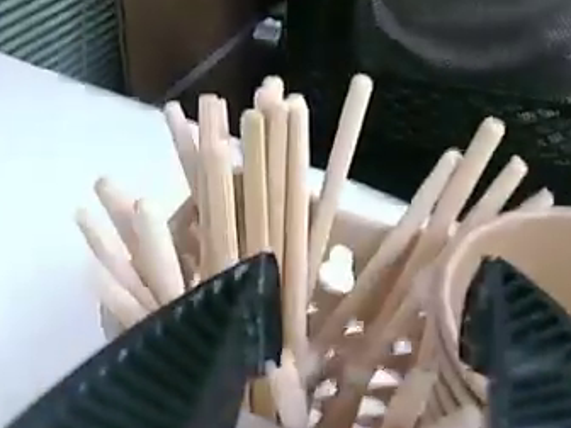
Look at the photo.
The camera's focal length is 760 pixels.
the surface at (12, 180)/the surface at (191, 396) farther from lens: The surface at (12, 180)
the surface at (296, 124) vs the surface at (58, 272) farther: The surface at (58, 272)
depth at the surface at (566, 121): 28.5 inches
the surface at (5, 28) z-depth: 44.8 inches
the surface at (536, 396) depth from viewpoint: 3.9 inches
